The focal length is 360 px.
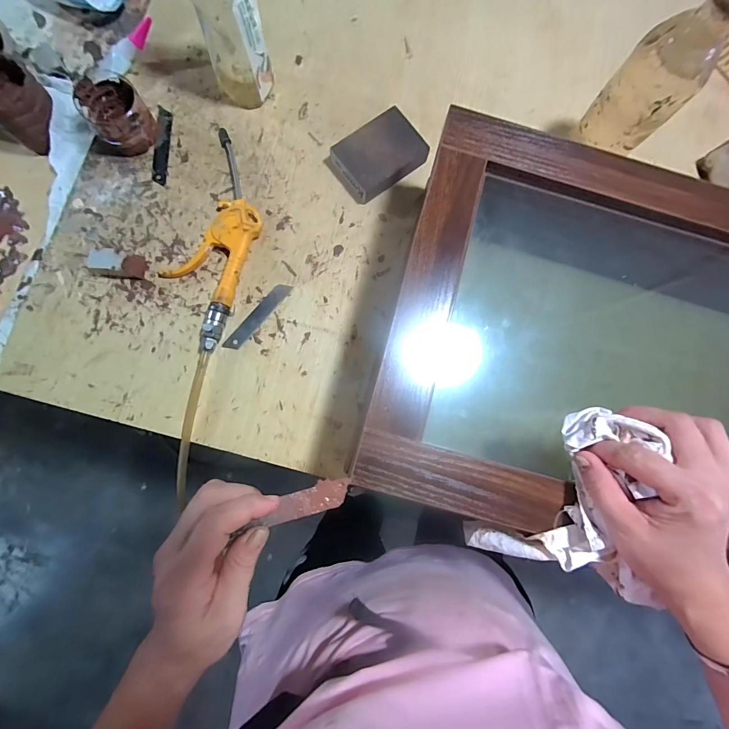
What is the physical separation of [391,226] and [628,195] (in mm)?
236

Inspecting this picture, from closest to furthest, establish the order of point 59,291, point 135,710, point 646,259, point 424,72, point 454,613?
1. point 135,710
2. point 454,613
3. point 646,259
4. point 59,291
5. point 424,72

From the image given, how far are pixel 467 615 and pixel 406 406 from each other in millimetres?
195

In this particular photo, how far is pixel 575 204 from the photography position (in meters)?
0.34

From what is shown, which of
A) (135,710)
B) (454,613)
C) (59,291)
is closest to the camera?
(135,710)

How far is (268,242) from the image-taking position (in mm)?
428

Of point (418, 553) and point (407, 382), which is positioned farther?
point (418, 553)

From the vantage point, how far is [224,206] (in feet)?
1.39

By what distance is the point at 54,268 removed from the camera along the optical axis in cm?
40.9

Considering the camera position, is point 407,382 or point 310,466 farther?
point 310,466

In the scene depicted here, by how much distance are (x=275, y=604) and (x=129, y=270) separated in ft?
1.44

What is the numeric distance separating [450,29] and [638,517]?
2.001 feet

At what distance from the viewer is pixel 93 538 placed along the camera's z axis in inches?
49.03

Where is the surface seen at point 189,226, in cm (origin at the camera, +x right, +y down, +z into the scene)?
(-20.6, -16.2, 42.5)

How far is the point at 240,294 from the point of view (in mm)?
418

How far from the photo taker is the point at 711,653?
0.23 metres

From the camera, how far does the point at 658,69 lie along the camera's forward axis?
326 millimetres

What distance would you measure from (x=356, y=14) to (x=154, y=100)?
28.5 cm

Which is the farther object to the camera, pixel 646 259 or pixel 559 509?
pixel 646 259

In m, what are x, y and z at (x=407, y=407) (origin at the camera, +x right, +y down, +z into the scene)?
(0.035, 0.035, 0.293)

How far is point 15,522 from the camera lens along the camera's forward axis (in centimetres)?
116.9

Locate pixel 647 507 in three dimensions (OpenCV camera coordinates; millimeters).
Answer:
(194, 98, 248)

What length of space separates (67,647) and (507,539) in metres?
1.71
